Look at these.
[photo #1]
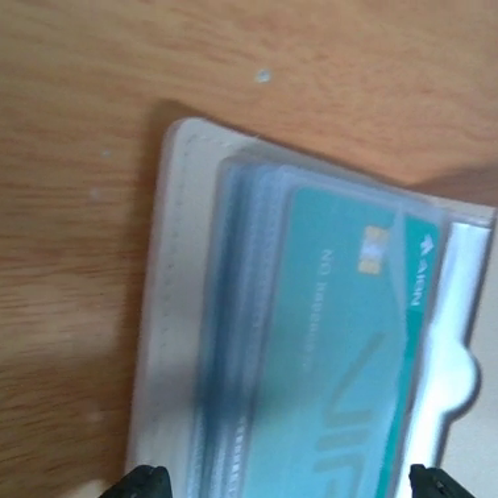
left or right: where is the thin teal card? right
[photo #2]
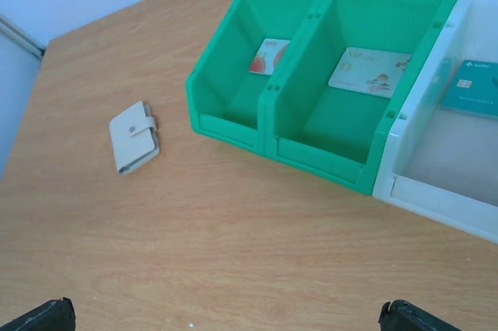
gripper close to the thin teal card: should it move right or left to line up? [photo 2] right
